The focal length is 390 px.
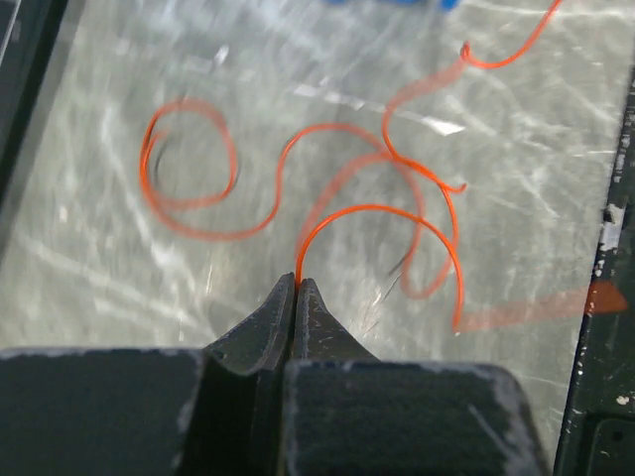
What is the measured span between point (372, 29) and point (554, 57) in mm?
118

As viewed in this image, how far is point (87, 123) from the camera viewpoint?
21.7cm

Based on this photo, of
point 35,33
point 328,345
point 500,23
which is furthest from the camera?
point 500,23

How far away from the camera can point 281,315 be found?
10.3cm

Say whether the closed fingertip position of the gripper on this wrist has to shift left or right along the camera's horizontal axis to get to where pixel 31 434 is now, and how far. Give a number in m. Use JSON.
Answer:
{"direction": "left", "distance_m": 0.017}

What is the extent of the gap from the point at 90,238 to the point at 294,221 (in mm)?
115

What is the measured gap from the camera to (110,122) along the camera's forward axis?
218 millimetres

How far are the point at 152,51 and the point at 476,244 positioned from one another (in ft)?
0.734

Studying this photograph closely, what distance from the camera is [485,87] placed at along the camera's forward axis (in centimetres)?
24.0

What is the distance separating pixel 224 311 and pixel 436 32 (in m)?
0.212

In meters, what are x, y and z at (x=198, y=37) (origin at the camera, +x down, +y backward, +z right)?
(-0.118, -0.223, -0.068)

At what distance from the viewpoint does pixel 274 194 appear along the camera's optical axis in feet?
0.746

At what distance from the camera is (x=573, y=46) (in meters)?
0.245

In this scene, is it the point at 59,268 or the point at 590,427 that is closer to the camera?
the point at 59,268

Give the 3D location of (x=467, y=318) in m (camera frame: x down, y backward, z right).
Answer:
(0.048, -0.239, 0.094)

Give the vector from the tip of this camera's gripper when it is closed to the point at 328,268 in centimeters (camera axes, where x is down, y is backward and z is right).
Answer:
(-0.1, -8.1, 1.3)

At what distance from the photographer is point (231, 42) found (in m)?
0.225

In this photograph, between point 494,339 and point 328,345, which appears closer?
point 328,345

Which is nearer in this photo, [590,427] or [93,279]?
[93,279]

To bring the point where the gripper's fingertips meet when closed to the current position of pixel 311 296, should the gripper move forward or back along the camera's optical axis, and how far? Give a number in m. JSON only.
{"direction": "back", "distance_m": 0.030}

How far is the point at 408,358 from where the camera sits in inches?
9.27

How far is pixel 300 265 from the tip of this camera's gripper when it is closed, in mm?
70

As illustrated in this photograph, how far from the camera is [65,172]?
0.709ft

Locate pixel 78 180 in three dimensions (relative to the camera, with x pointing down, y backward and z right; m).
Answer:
(-0.034, -0.217, -0.134)

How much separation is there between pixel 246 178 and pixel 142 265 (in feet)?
0.254

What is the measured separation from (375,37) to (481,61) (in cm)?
6.8

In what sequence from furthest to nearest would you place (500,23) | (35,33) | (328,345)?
(500,23)
(35,33)
(328,345)
